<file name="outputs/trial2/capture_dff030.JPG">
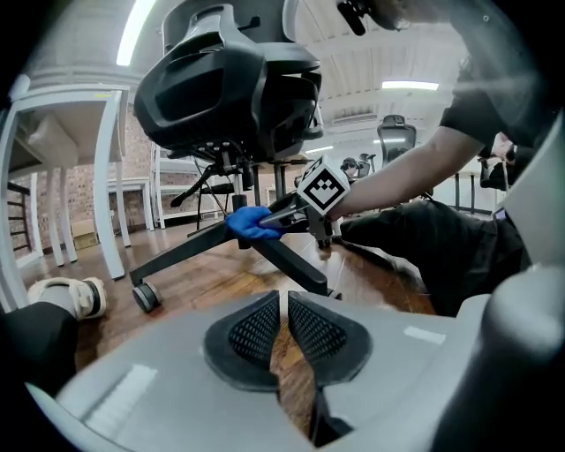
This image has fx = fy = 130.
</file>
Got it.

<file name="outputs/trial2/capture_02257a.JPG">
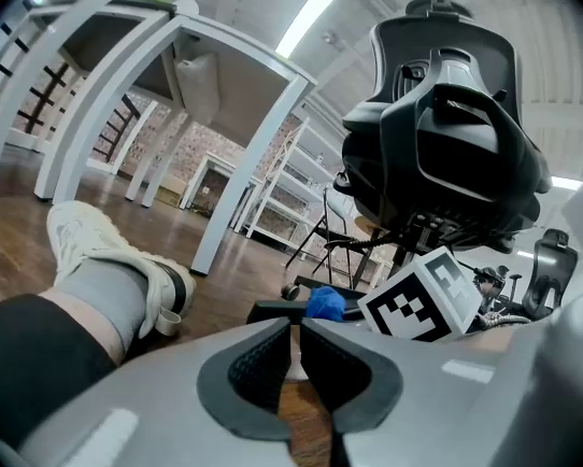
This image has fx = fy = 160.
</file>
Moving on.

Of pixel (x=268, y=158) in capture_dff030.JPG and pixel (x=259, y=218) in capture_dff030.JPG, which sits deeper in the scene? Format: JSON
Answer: {"result": "pixel (x=268, y=158) in capture_dff030.JPG"}
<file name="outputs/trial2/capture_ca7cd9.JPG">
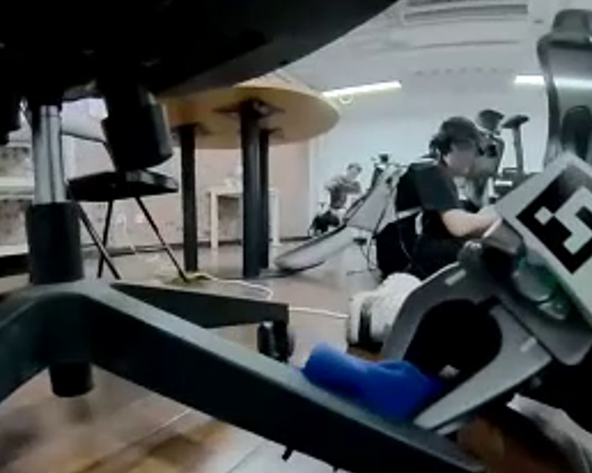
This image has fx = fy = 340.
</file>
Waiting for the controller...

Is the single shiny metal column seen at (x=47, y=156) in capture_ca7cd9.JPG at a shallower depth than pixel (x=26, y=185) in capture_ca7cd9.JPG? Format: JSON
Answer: {"result": true}
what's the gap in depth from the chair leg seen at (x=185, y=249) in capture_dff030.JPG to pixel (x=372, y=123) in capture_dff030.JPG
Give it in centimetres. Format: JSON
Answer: {"result_cm": 285.0}
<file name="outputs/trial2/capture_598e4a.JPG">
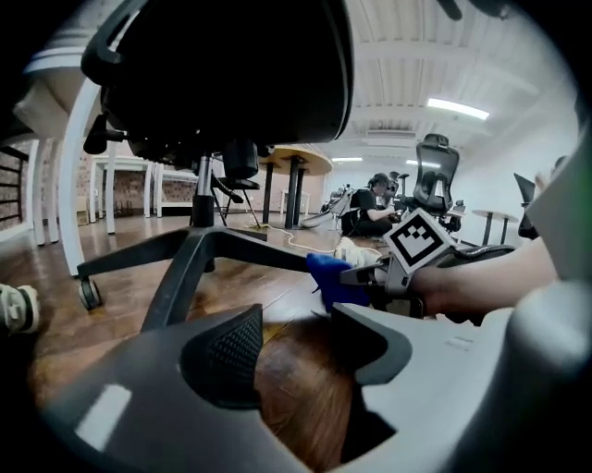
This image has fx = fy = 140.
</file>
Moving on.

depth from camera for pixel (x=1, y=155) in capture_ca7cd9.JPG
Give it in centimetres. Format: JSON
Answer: {"result_cm": 208.5}
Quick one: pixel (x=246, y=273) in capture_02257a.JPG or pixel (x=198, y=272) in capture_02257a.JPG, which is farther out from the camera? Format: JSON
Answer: {"result": "pixel (x=246, y=273) in capture_02257a.JPG"}
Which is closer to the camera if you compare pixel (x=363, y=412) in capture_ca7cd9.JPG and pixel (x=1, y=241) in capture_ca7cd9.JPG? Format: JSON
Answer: {"result": "pixel (x=363, y=412) in capture_ca7cd9.JPG"}
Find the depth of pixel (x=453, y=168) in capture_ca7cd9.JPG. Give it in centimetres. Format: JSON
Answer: {"result_cm": 179.0}
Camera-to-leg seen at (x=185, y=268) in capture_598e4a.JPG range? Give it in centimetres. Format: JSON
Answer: {"result_cm": 16.0}
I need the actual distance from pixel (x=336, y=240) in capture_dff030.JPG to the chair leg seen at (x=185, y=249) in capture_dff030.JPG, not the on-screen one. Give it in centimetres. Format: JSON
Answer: {"result_cm": 62.9}
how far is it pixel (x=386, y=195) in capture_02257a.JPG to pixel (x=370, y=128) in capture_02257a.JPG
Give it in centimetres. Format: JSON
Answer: {"result_cm": 12.8}
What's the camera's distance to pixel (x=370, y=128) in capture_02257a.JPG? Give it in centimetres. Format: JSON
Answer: {"result_cm": 25.2}
